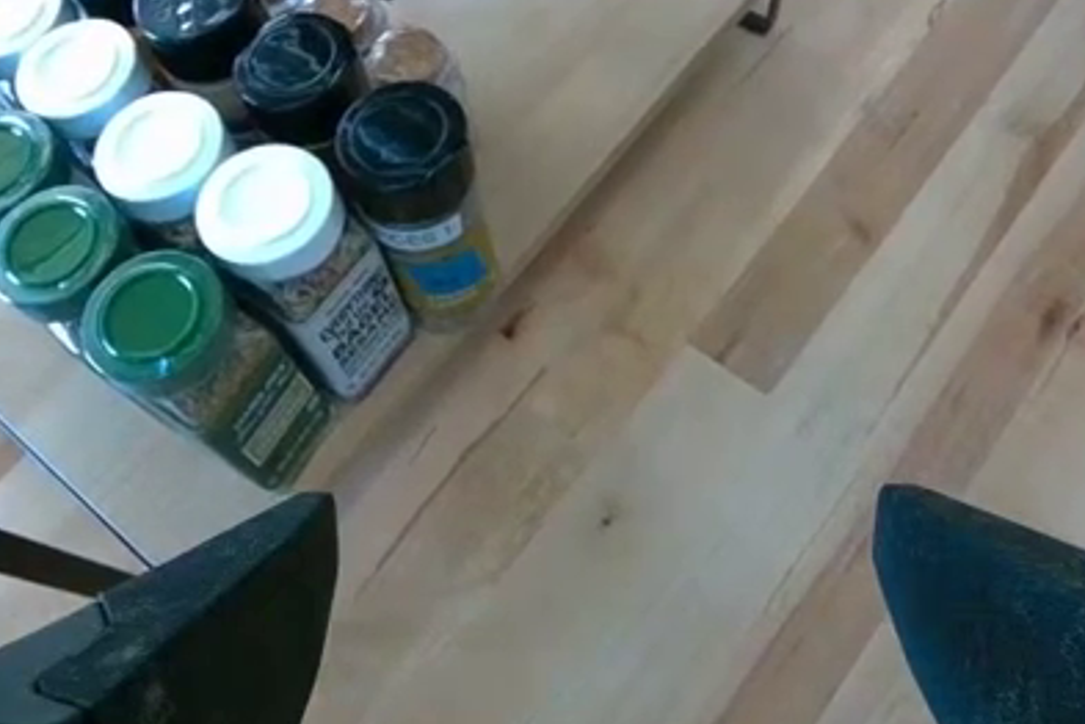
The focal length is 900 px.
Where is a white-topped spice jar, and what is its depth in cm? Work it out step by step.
Position in the image: (282, 239)
Opposite edges: (265, 302), (358, 224)
Apparent size = √((358 − 265)² + (302 − 224)²) = 121 px
Physical size ≈ 3.9 cm
Depth = focal length × physical size / apparent size = 900 × 3.9 / 121 = 29.0 cm
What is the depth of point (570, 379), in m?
0.409
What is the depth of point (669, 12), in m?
0.437
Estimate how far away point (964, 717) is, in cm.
8.8
